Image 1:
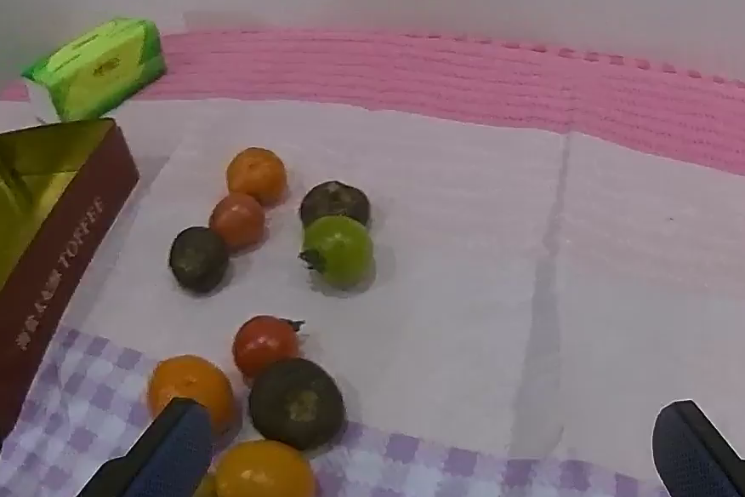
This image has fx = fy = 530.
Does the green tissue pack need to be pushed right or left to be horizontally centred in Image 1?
Right
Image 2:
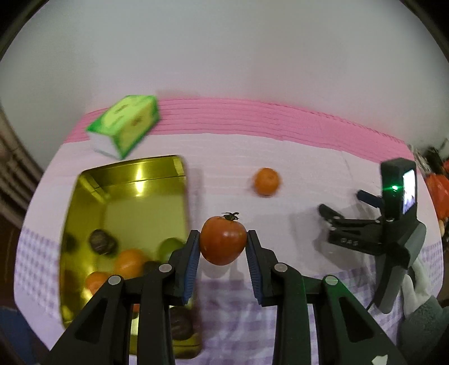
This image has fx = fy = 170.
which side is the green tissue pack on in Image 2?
Left
